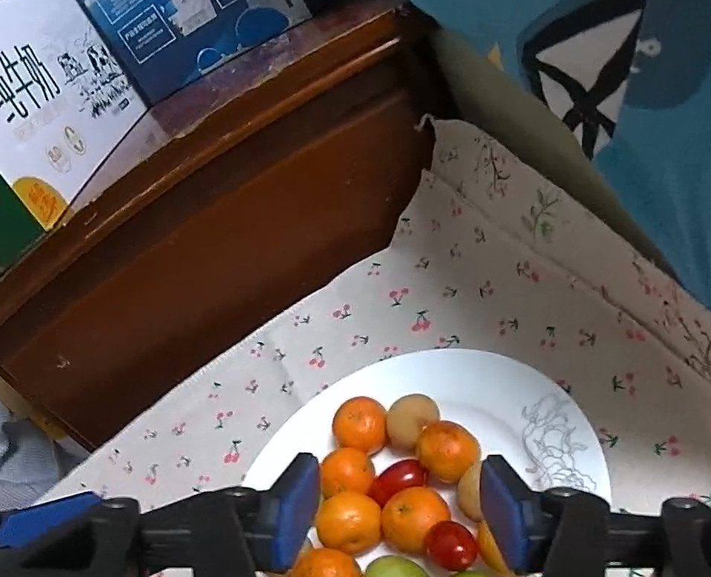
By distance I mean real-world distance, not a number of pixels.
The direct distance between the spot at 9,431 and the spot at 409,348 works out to 592 mm.
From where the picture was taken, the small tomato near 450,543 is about 204 mm away.
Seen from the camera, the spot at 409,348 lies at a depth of 350 mm.
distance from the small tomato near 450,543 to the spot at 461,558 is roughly 8 mm
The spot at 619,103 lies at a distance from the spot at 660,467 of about 158 mm.
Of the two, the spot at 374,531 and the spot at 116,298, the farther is the spot at 116,298.
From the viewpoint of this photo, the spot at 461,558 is 199 mm away.
